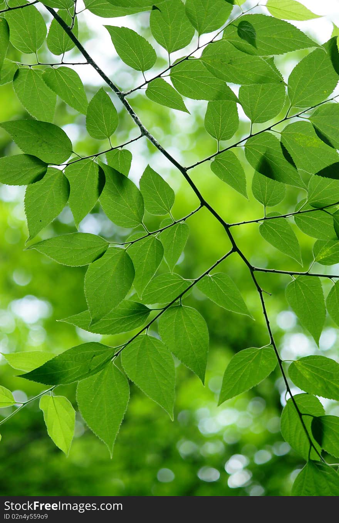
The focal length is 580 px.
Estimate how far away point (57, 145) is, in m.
0.408
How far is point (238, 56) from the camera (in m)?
0.386
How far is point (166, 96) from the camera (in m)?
0.422
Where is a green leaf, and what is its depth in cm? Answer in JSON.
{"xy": [103, 403], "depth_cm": 43.6}
